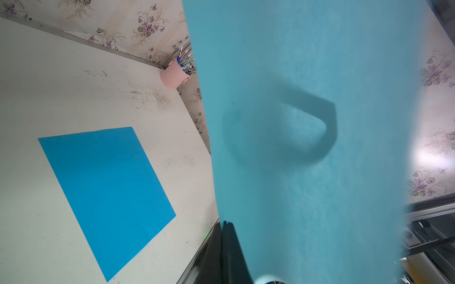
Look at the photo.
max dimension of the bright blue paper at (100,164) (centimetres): 29.8
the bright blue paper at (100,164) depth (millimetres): 387
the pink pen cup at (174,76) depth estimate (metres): 0.745
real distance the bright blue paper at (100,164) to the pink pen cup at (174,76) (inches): 19.4
